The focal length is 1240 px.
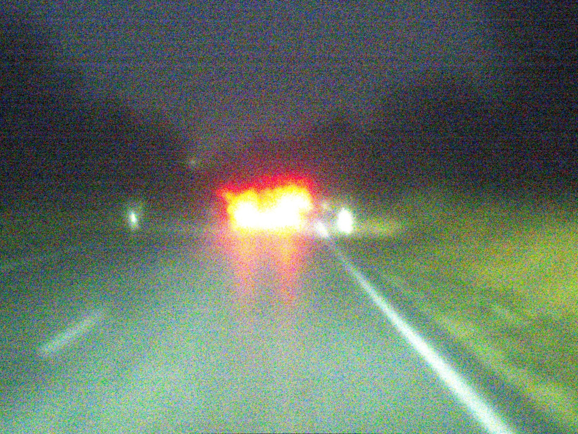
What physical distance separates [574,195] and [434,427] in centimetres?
2362

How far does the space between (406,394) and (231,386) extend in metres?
1.49

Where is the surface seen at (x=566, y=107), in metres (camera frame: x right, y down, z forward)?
(6.79, -2.67, 30.36)

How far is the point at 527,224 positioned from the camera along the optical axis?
1230 inches

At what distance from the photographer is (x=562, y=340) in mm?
13739

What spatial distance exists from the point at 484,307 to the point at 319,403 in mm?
9017

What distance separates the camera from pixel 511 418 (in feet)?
27.8

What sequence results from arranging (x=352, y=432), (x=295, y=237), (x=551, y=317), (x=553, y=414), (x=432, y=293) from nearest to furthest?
(x=352, y=432)
(x=553, y=414)
(x=551, y=317)
(x=432, y=293)
(x=295, y=237)

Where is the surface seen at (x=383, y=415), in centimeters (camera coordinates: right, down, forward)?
(66, 137, 860)

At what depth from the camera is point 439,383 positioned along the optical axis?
34.2 ft

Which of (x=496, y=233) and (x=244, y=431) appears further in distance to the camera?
(x=496, y=233)

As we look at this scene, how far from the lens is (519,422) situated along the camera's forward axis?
339 inches

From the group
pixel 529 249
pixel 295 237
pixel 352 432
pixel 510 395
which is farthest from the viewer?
pixel 295 237

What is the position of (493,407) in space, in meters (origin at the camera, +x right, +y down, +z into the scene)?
(1.47, 1.36, 8.88)

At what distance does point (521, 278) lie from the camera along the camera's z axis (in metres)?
23.5

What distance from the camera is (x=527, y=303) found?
19.0m

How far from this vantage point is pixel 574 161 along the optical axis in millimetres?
29561

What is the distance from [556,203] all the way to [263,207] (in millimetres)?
12027

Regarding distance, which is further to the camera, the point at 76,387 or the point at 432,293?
the point at 432,293

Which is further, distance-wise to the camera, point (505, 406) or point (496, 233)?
point (496, 233)

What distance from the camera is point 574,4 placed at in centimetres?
2739

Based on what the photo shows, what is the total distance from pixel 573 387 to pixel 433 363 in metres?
1.57

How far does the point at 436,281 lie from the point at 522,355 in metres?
10.3
